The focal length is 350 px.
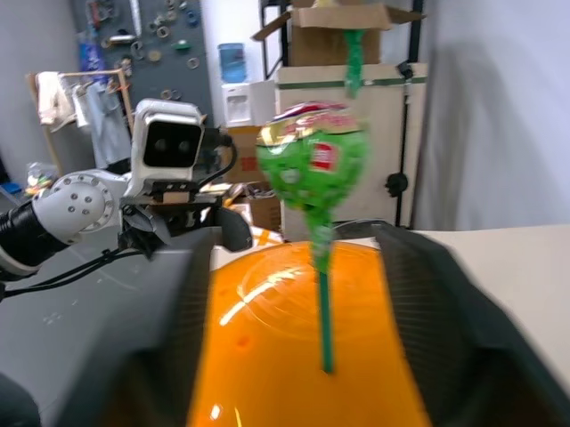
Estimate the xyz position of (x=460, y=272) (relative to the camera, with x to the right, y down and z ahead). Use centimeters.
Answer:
(3.8, 1.2, 7.3)

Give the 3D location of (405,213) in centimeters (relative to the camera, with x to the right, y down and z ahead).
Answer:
(39.6, 0.1, 109.8)

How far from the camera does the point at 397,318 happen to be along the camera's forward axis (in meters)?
0.090

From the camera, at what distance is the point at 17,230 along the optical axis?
0.306 meters

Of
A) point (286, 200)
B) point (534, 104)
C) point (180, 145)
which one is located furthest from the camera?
point (534, 104)

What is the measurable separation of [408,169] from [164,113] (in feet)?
2.970

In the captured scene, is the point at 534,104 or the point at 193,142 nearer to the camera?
the point at 193,142

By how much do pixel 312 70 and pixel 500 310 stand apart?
3.091ft

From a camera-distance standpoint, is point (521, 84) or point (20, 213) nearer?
point (20, 213)

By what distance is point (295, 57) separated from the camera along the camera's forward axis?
0.936 m

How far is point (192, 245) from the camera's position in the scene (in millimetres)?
82

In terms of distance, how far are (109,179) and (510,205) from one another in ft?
3.288

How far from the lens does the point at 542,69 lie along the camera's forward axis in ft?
2.664

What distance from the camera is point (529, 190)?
0.885m

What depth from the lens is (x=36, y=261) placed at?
1.049 ft

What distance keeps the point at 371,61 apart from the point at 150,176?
2.724 feet

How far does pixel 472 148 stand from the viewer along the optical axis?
105.2 centimetres
